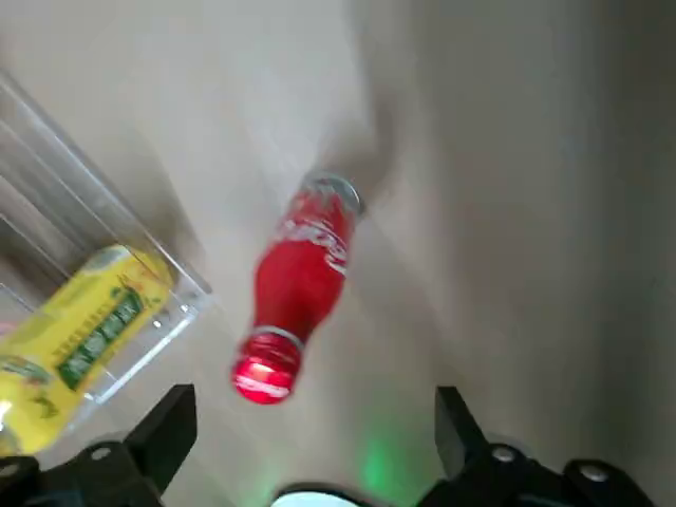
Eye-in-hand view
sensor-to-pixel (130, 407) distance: 20 inches
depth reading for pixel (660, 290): 13 inches
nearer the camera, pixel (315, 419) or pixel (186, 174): Pixel (186, 174)
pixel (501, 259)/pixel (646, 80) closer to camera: Pixel (646, 80)
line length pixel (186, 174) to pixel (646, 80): 13 inches
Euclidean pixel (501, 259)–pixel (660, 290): 5 inches
